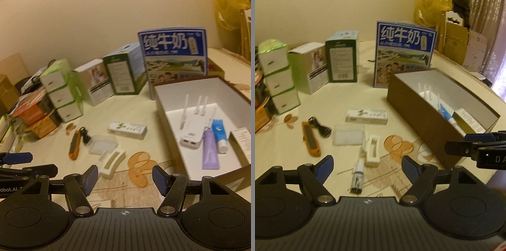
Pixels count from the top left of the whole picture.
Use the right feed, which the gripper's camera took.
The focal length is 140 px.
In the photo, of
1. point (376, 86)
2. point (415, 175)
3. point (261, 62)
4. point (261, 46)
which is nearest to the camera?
point (415, 175)

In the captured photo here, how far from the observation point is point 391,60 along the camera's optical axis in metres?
0.517

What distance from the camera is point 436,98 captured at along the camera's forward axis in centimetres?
58.7

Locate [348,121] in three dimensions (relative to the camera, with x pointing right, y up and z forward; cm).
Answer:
(-9.9, 1.2, 44.2)

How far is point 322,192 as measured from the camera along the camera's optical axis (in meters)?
0.064

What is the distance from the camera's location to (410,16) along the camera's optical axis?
1.144 meters

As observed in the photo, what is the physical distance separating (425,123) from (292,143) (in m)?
0.381

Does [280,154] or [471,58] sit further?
[471,58]

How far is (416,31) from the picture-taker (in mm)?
433

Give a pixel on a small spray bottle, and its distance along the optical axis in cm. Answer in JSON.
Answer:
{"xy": [358, 174], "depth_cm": 30.4}

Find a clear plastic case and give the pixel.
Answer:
(348, 134)

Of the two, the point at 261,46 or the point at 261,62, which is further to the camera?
the point at 261,46

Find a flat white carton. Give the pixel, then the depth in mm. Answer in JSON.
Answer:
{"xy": [367, 116], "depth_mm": 433}

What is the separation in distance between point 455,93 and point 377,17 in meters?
1.049

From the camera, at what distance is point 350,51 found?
52.0 cm

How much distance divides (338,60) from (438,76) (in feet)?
1.415

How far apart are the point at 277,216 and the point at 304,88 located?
1.939 ft

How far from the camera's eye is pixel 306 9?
719 millimetres

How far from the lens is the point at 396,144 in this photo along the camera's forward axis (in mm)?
399

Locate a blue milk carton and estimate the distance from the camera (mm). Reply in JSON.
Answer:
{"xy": [404, 52], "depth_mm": 493}

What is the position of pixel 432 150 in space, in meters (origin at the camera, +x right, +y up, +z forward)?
(0.148, -0.069, 0.383)

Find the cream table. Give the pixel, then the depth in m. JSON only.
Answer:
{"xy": [265, 154], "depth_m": 0.318}

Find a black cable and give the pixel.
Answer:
[319, 126]
